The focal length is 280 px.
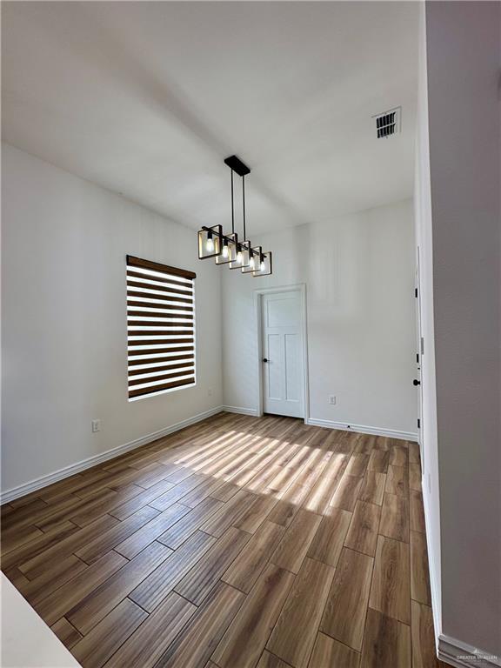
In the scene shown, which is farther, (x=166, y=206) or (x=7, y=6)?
(x=166, y=206)

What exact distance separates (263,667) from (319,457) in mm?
2013

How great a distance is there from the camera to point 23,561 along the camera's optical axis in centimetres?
166

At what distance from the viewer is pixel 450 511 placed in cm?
108

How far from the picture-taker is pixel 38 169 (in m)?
2.51

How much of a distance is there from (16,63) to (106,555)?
300cm

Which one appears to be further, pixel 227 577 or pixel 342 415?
pixel 342 415

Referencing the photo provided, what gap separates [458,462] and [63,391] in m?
3.03

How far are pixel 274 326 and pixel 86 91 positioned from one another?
11.1 feet

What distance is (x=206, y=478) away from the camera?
2.57 m

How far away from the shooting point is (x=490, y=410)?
3.36 feet

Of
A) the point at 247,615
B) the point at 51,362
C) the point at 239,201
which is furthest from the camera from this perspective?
the point at 239,201

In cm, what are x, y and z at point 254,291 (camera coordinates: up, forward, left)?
(68, 452, -6)

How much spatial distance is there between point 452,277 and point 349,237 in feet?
9.66

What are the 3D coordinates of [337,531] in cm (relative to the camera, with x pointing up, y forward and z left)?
(-131, 185, -58)

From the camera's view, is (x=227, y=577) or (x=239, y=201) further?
(x=239, y=201)

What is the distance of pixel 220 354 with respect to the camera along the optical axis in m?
4.82

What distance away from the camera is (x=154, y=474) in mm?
2674

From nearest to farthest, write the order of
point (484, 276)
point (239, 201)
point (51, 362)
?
point (484, 276)
point (51, 362)
point (239, 201)

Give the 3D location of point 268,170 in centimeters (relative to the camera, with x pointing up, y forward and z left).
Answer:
(161, 274, -18)

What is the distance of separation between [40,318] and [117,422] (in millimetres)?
1354

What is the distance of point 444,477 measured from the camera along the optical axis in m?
1.09

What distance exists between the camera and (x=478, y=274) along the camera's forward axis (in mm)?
1045
